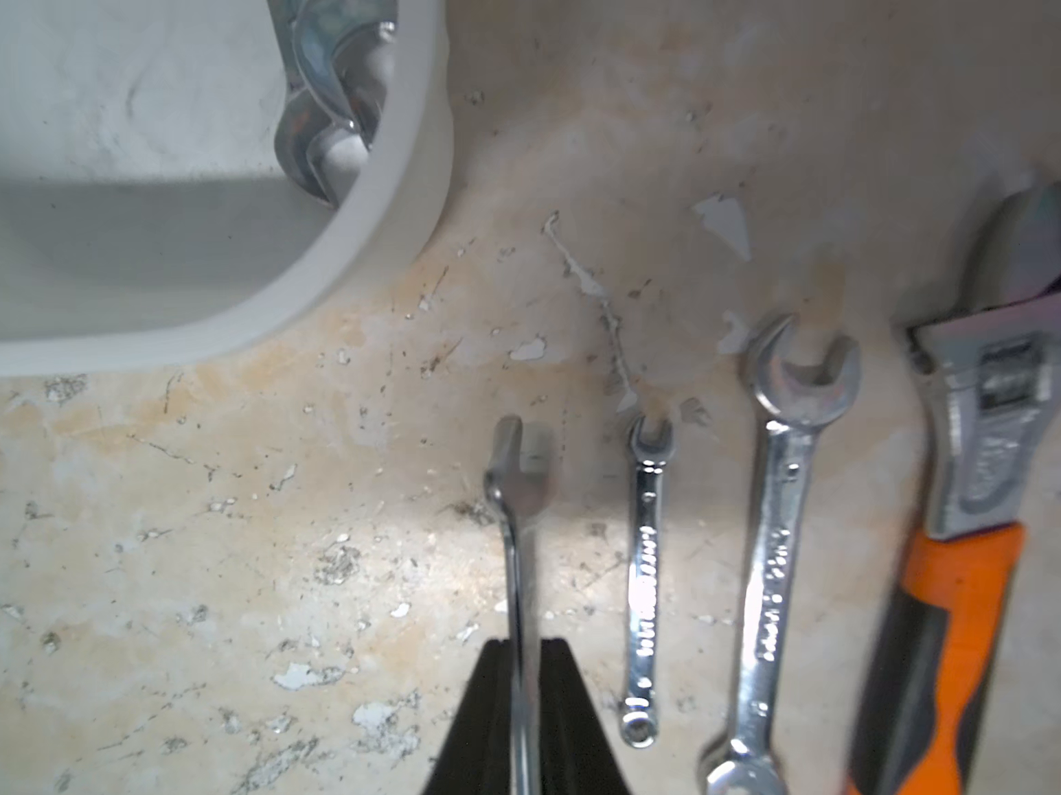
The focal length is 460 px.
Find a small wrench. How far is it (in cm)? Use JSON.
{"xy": [651, 456], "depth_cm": 13.2}
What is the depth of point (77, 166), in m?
0.13
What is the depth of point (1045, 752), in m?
0.14
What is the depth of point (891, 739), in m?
0.13
